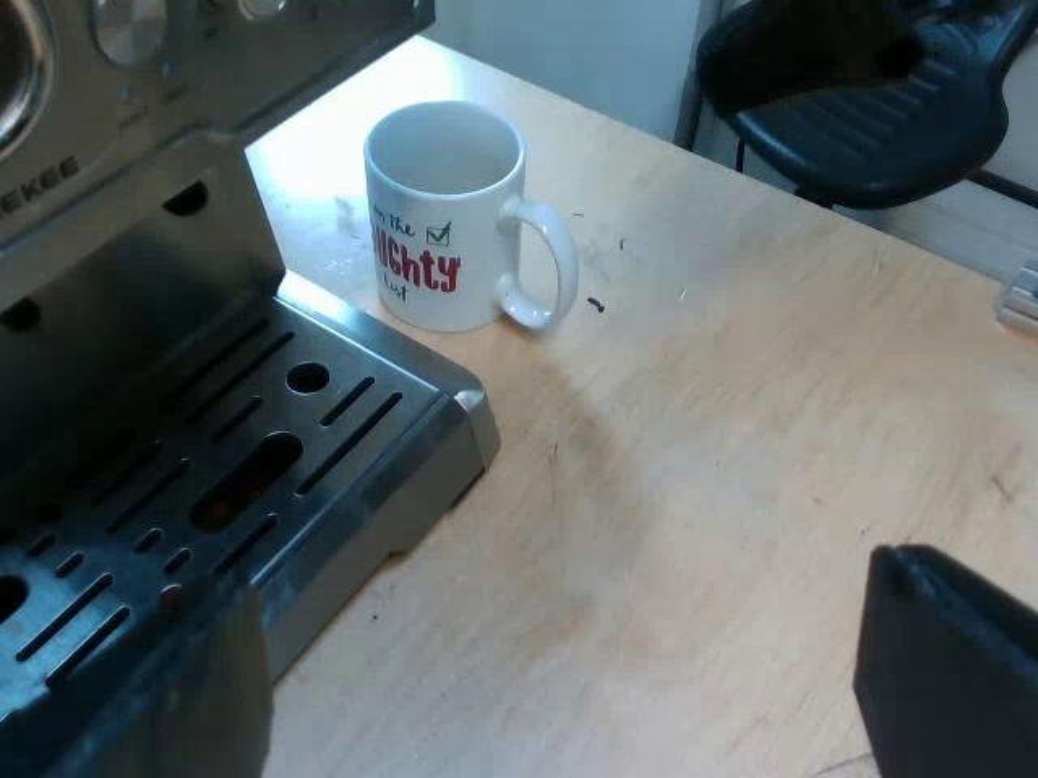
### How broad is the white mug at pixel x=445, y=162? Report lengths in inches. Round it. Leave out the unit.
4

